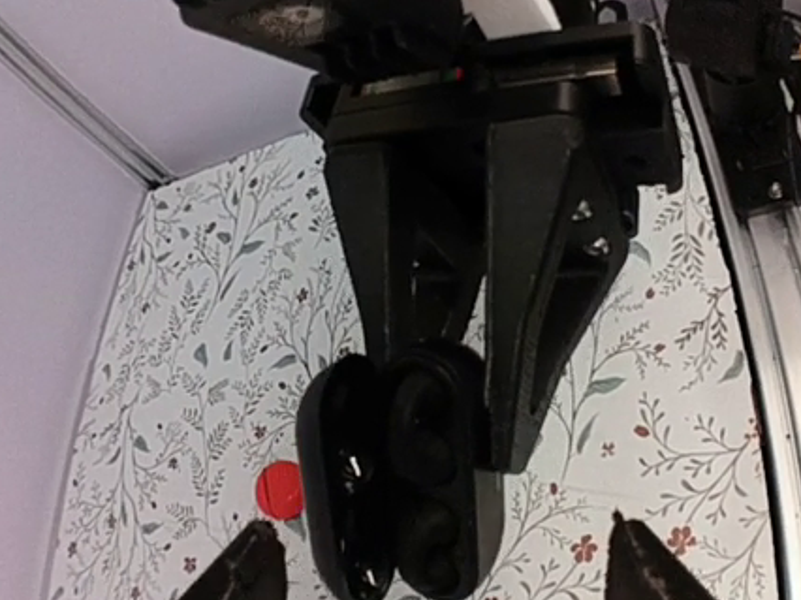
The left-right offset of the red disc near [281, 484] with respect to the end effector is 0.13 meters to the left.
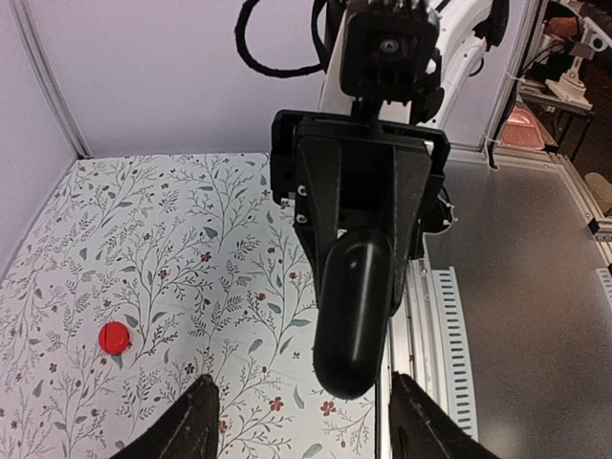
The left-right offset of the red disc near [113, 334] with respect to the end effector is 0.27 meters to the left.
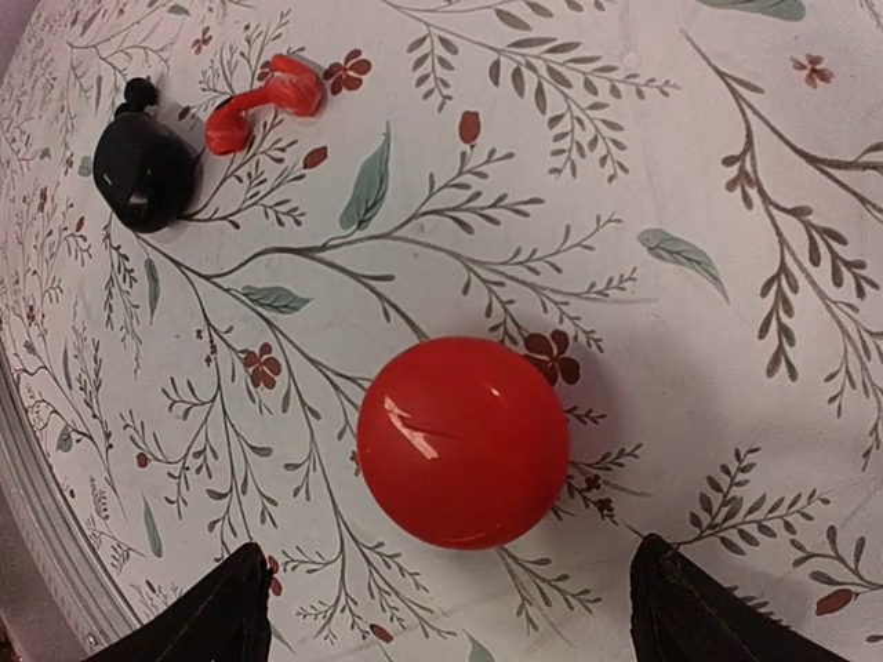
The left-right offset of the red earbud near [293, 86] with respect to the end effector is 0.04 meters to the left.
